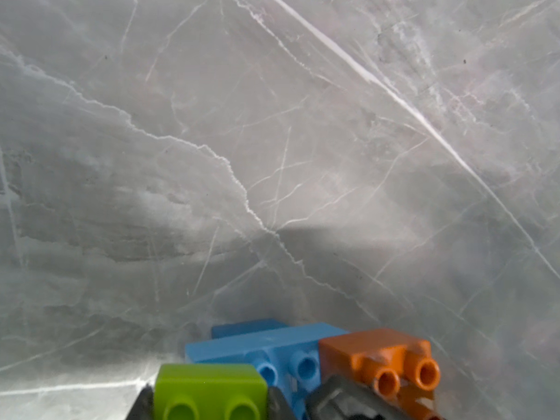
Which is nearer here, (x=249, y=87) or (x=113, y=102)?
(x=113, y=102)

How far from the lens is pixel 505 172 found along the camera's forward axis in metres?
0.236

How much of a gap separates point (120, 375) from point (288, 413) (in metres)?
0.086

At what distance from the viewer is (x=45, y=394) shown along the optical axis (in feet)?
0.346

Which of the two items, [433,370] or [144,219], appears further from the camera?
[144,219]

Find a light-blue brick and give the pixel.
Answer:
(265, 346)

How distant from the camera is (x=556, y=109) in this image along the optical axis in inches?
10.45

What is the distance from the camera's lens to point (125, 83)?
0.135 meters

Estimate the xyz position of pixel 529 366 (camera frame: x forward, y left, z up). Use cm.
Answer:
(22.3, -14.8, -9.1)

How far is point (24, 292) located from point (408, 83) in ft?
0.748

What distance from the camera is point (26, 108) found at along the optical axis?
11.5 centimetres

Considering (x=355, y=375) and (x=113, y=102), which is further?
(x=113, y=102)

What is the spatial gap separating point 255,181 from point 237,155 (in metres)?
0.015

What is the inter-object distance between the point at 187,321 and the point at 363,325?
0.094 metres

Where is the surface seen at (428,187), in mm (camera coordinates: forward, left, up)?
(207, -84, 11)

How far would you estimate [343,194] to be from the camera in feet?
0.591

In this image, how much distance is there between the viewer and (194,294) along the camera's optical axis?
0.137 metres

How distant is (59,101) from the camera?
122mm
